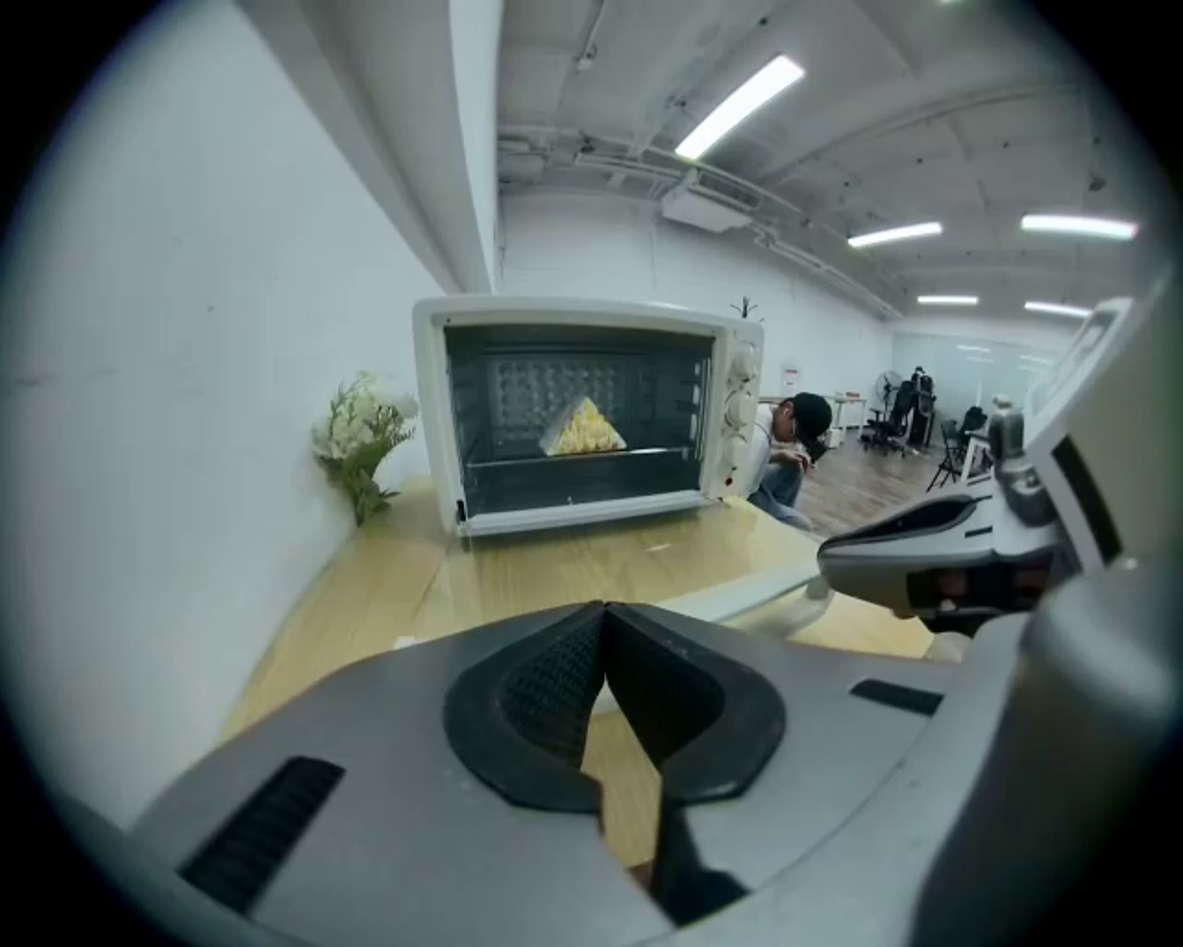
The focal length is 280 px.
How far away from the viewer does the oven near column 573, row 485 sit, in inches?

Approx. 15 inches.

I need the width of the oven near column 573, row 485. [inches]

Approx. 10 inches.

